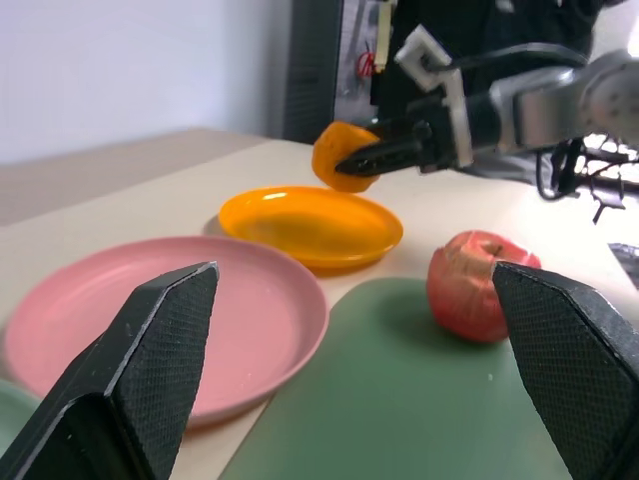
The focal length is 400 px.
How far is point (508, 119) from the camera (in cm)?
31.3
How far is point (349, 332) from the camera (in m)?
0.279
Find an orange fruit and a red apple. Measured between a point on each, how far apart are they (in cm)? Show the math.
Orange fruit: at (340, 139), depth ≈ 35.1 cm
Red apple: at (460, 289), depth ≈ 25.6 cm
Difference in the image plane ≈ 14.3 cm
Depth difference = 35.1 − 25.6 = 9.5 cm
Total distance = √(difference in the image plane² + depth difference²) = √(14.3² + 9.5²) = 17.2 cm
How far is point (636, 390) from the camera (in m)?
0.056
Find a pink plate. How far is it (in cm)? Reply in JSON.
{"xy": [270, 319], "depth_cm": 28.0}
